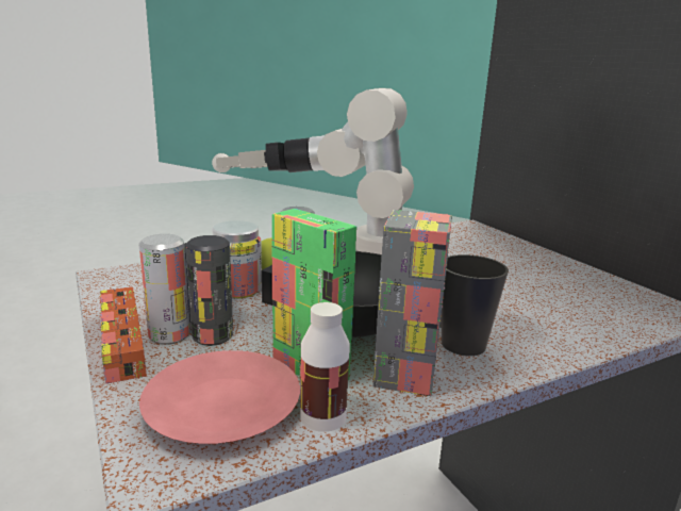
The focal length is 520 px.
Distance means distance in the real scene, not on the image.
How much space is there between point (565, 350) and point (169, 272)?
1.698ft

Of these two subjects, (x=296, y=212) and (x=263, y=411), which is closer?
(x=263, y=411)

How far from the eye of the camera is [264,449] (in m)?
0.493

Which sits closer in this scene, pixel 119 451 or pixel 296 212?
pixel 119 451

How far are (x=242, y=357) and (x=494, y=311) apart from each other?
1.025 ft

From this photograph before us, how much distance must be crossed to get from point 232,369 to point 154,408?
10.3cm

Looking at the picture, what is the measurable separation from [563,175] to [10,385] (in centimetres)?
190.8

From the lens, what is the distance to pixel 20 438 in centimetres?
160.2

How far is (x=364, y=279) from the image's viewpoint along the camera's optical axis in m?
0.807

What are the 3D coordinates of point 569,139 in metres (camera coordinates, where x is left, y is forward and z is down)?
(-0.439, 1.001, -0.221)

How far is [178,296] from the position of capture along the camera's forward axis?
65.1cm

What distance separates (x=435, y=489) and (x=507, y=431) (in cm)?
33.8

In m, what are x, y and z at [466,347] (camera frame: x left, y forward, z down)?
(-0.160, 0.662, 0.116)

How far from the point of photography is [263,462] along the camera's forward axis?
47.8cm

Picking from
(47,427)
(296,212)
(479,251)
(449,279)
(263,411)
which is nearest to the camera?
(263,411)

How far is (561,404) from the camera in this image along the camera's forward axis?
1103 millimetres

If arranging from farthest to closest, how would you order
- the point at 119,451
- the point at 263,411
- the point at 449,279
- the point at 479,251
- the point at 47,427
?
the point at 47,427
the point at 479,251
the point at 449,279
the point at 263,411
the point at 119,451

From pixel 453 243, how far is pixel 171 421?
73.4cm

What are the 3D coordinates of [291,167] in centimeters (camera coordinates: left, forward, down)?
(10.1, 106.4, -17.9)

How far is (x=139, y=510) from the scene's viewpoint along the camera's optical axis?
42.2 centimetres

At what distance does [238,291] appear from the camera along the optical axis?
0.793 m

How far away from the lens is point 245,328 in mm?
716

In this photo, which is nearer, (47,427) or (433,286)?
(433,286)
